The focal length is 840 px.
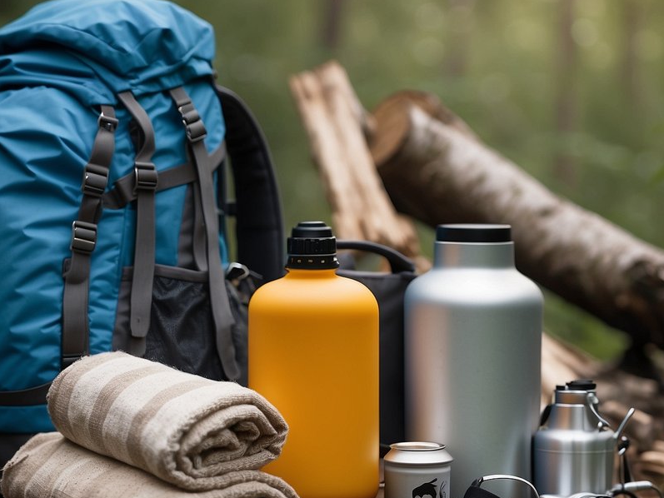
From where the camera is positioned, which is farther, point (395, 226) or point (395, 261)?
point (395, 226)

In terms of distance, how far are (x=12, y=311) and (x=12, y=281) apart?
0.28 ft

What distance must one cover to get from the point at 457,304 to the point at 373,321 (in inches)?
8.3

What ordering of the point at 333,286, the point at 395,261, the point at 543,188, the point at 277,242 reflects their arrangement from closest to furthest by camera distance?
the point at 333,286 → the point at 395,261 → the point at 277,242 → the point at 543,188

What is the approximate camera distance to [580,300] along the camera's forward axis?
408cm

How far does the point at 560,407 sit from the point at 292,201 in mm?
8476

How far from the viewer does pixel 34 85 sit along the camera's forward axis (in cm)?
261

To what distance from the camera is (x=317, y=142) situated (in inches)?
173

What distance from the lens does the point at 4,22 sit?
814cm

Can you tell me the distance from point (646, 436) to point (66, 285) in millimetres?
2355

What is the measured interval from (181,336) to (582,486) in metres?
1.27

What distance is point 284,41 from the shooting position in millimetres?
11555

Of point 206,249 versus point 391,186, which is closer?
point 206,249

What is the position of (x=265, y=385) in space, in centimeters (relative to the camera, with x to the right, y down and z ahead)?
(-16, 33, 204)

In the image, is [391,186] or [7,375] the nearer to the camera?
[7,375]

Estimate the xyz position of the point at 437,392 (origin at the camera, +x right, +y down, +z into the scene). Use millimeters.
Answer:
(268, 364, 2107)

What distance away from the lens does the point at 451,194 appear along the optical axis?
4330 mm

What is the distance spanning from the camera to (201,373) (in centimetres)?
264

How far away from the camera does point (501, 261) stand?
213cm

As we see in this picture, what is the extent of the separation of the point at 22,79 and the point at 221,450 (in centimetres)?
144

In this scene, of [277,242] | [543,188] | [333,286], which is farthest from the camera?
[543,188]

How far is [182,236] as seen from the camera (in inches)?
106

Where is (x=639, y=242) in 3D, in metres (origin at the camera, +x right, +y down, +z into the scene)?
(1.47, -0.03, 4.00)
